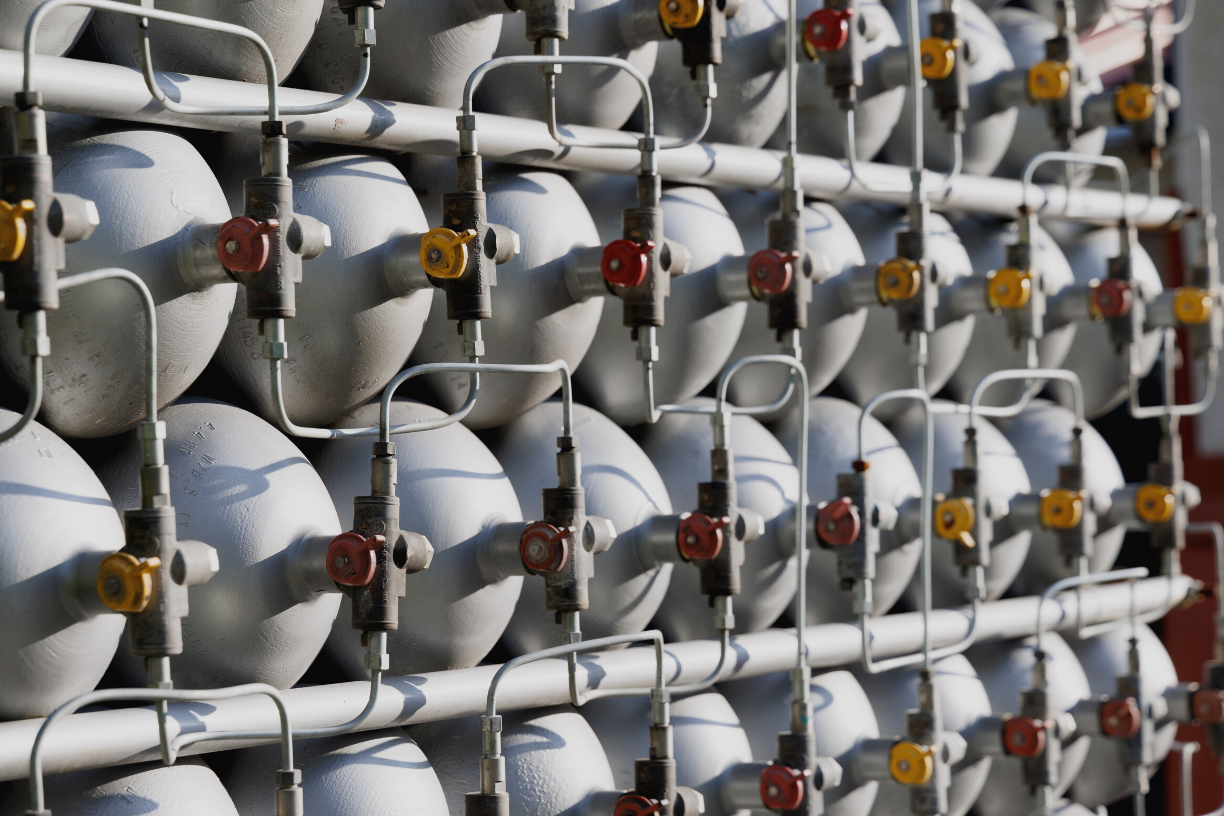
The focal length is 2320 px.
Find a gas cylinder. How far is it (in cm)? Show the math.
Pixel: (110, 313)
Edges: (93, 437), (161, 132)
Apparent span = √((161 − 93)² + (437 − 132)²) = 312 px
True span ≈ 23.0 cm
Depth = focal length × true span ÷ apparent span = 2320 × 23.0 ÷ 312 = 171.0 cm
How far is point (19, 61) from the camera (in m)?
1.659
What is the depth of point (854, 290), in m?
2.252
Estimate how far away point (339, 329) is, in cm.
183.9
